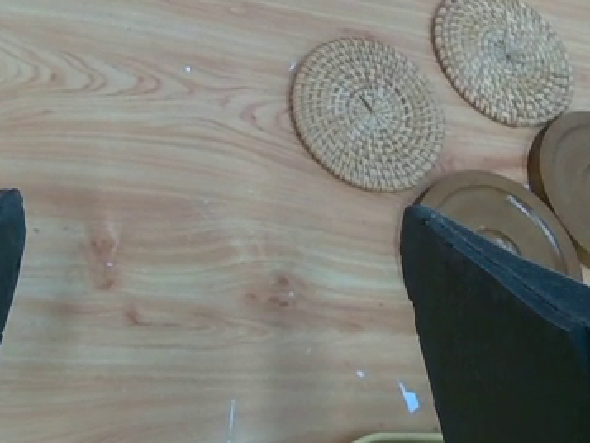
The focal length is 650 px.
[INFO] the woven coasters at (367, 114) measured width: 4 inches
